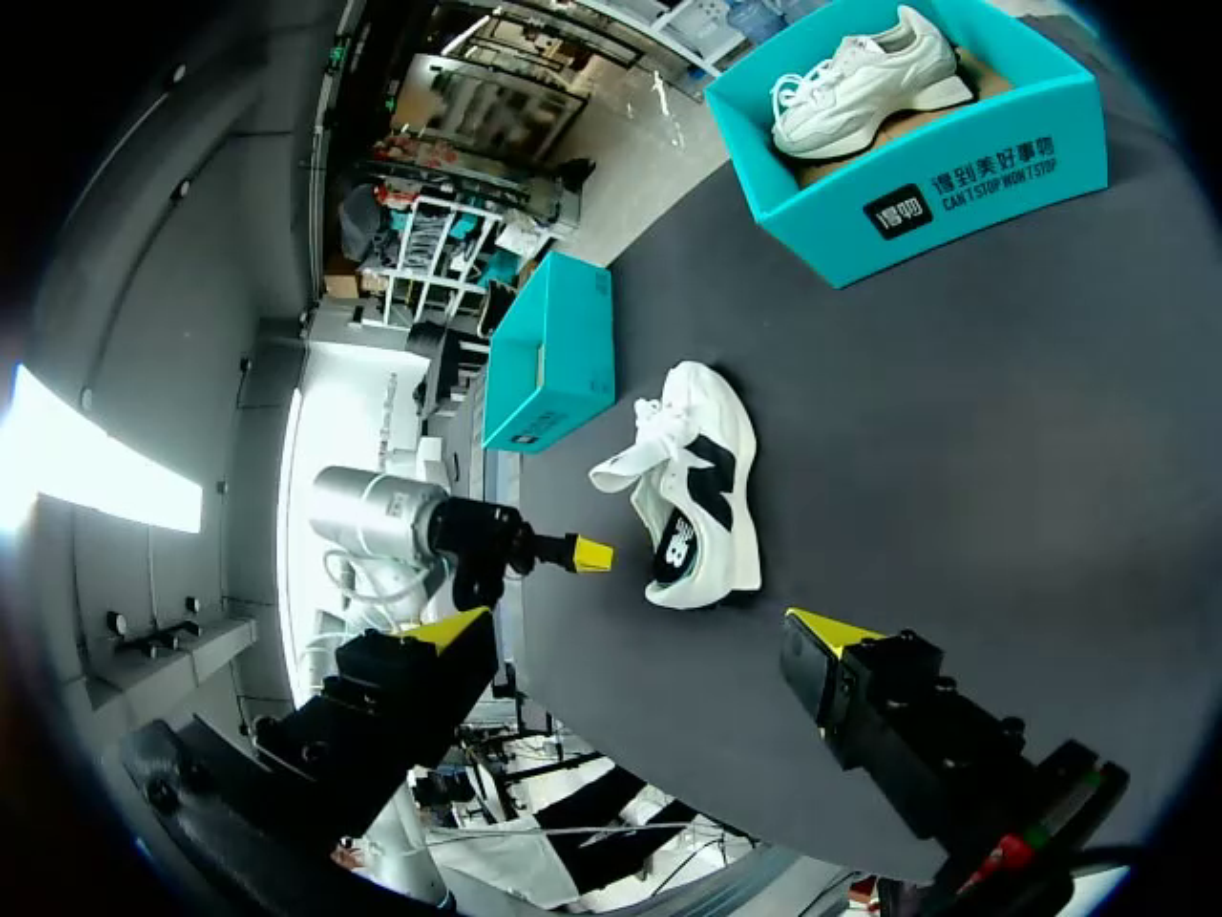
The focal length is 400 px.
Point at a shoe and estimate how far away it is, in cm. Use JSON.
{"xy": [701, 488], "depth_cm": 40.6}
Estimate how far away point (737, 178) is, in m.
0.478
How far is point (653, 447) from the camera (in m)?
0.412
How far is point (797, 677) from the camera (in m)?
0.097
